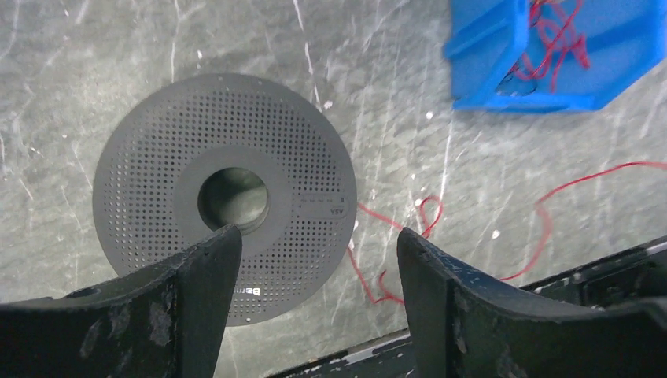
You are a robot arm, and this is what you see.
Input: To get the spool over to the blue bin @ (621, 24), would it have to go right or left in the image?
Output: Right.
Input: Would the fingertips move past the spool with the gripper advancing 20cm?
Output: Yes.
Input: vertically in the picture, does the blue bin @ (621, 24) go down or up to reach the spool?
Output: Down.
